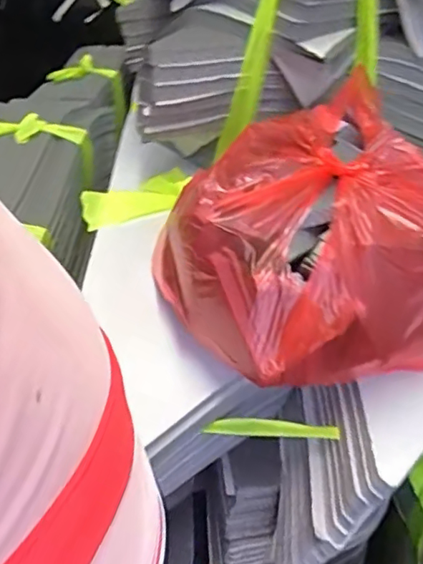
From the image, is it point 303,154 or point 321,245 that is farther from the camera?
point 303,154

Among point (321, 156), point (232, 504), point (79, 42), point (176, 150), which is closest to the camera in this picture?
point (321, 156)

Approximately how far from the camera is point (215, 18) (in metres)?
0.64

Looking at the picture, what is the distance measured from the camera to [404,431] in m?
0.48

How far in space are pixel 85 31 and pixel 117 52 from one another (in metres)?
0.09

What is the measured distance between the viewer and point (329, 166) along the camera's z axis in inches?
17.30

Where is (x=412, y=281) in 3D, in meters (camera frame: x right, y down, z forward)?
(0.154, -0.001, 0.418)

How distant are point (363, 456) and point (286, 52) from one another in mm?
417

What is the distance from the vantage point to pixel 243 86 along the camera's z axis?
0.62 meters

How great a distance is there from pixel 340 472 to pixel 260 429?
0.269 ft

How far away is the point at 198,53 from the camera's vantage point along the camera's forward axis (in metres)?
0.61

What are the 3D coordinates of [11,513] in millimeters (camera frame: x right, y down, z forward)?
(-55, 63, 157)

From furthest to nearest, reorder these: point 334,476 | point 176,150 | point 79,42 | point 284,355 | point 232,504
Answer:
point 79,42 → point 176,150 → point 232,504 → point 334,476 → point 284,355

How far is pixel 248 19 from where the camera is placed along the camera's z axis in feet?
2.00

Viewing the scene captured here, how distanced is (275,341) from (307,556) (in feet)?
0.90

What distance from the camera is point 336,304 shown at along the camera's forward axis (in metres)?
0.41

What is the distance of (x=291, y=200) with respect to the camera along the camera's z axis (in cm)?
42.6

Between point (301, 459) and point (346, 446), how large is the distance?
4.22 inches

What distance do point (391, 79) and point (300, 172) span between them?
0.31 meters

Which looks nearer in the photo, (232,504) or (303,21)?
(303,21)

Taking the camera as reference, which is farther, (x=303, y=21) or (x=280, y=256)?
(x=303, y=21)

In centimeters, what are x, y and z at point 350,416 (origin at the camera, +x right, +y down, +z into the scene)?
(12.2, 11.6, 48.9)

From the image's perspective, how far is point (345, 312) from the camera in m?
0.41
